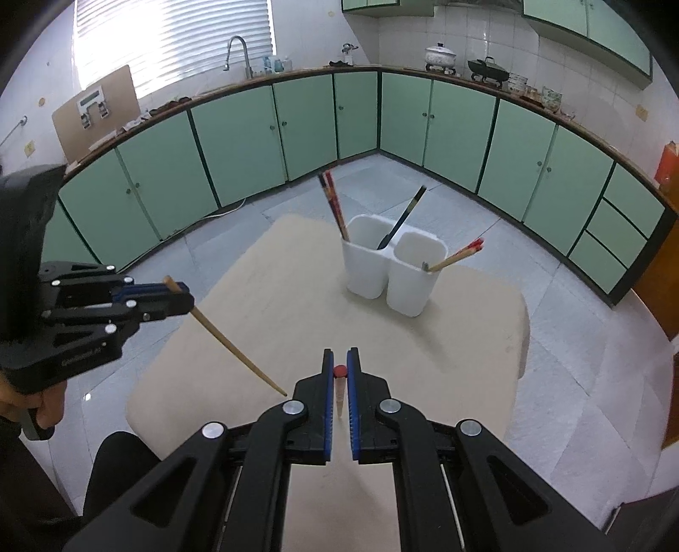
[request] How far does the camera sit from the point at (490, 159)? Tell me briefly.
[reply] Depth: 4.1 feet.
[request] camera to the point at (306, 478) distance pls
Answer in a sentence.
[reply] That's 0.9 feet.
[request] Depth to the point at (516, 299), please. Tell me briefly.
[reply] About 1.4 feet from the camera.
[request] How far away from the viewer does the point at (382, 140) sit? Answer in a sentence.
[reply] The point at (382, 140) sits about 6.2 feet away.
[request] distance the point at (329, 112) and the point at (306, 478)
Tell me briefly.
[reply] Somewhere around 6.2 feet.
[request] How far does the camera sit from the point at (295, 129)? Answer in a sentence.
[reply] The depth is 4.7 feet.
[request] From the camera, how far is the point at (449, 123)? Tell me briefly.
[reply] Depth: 4.4 feet.
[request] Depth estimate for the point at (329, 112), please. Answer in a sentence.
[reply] The point at (329, 112) sits about 4.9 feet away.
